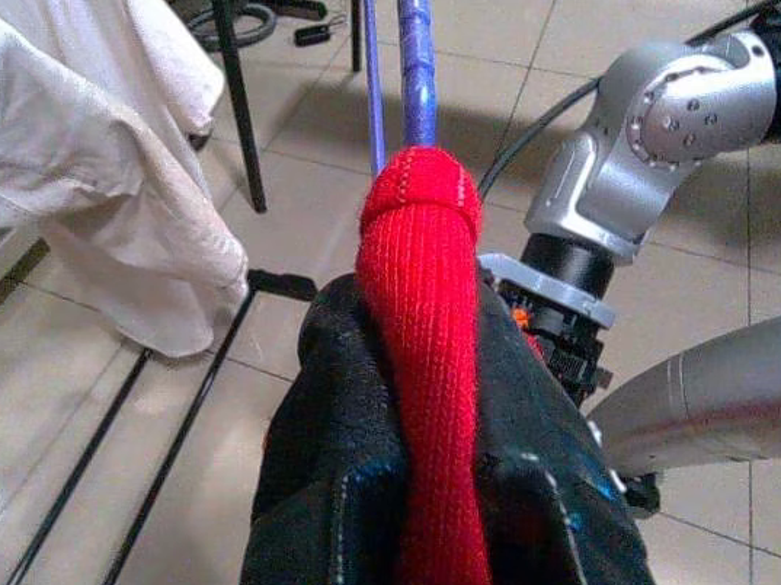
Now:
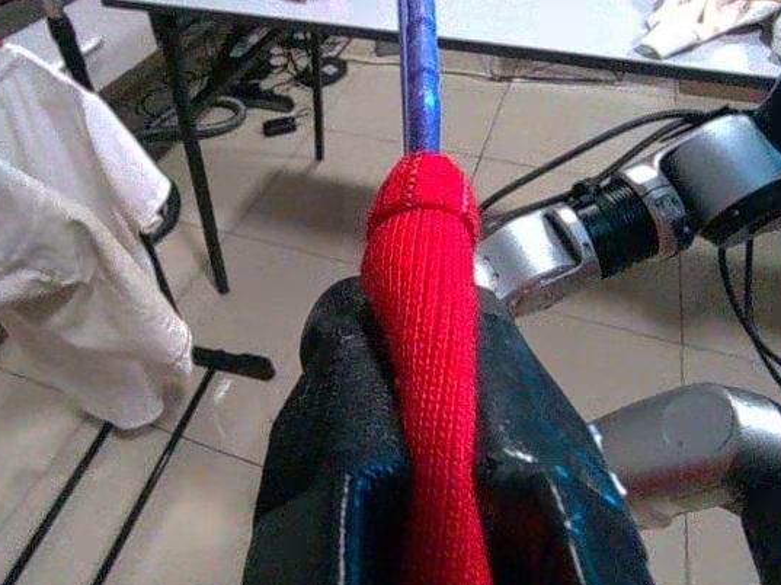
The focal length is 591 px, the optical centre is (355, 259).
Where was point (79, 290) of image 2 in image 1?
[125, 202]
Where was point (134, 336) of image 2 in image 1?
[186, 256]
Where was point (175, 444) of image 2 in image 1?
[216, 370]
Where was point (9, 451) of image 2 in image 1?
[51, 373]
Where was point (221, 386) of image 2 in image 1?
[263, 307]
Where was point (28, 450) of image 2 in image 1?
[70, 372]
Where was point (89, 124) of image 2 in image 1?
[131, 5]
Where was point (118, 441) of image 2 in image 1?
[161, 369]
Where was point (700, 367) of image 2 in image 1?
[770, 292]
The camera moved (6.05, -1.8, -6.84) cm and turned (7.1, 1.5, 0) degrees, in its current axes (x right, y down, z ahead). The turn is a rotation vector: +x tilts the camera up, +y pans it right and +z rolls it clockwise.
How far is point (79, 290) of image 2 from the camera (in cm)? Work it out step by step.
In image 1: (125, 202)
Lens distortion: small
Without the rotation = (125, 202) rotated by (-7.1, -1.5, 0) degrees = (108, 275)
Parallax in x = 108 - 79 = 29 px
Pixels from centre = 108 - 355 = -247 px
Depth = (focal length · move right - pixels from centre · move ahead) / parallax = (591 · 6.05 - (-247) · (-6.84)) / 29 = (3575.55 - 1689.48) / 29 = 1886.07 / 29 = 65.0 cm
